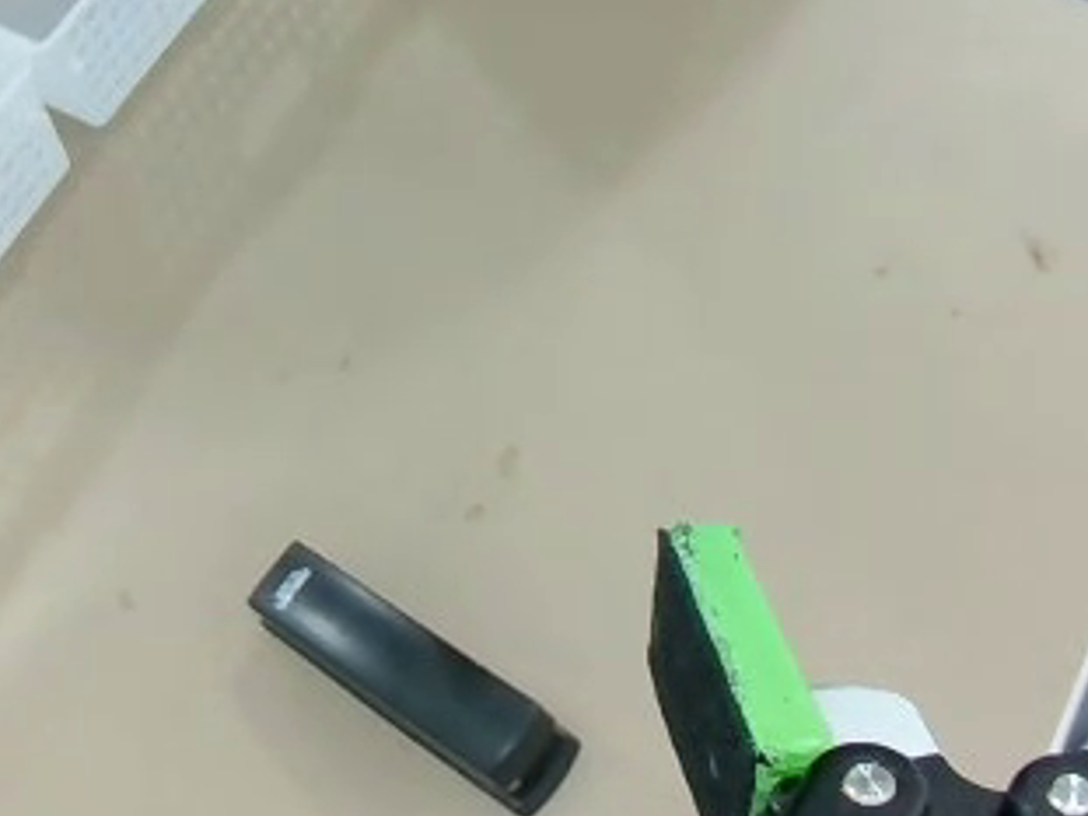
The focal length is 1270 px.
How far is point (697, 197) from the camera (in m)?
0.503
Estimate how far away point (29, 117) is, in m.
0.518
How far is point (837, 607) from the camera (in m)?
0.412
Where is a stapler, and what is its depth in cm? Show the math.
Location: (411, 677)
Edge pixels: (270, 572), (558, 782)
Size in pixels = √((558 - 270)² + (782 - 572)²) = 356 px
Actual size ≈ 11.8 cm
Depth = focal length · actual size / size in pixels = 1270 · 11.8 / 356 = 42.1 cm
